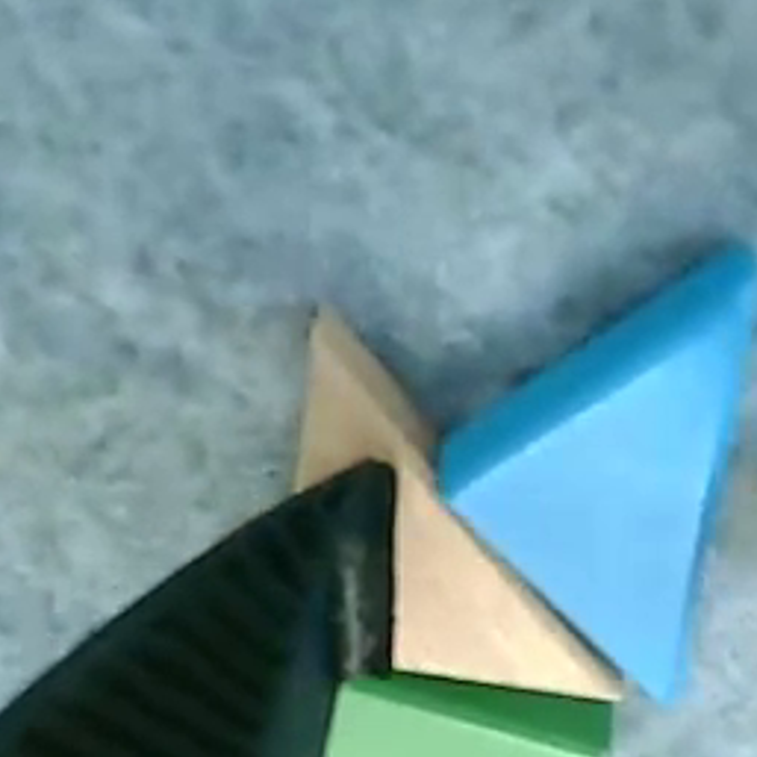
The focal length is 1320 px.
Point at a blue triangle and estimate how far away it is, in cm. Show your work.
Position in the image: (614, 449)
Endpoints: (460, 425), (723, 477)
Size in the image = √((723 - 460)² + (477 - 425)²) = 268 px
Physical size ≈ 2.4 cm
Depth = focal length · physical size / size in the image = 1320 · 2.4 / 268 = 11.8 cm
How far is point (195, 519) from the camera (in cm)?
13.3
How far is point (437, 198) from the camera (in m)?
0.11
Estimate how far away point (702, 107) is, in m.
0.11
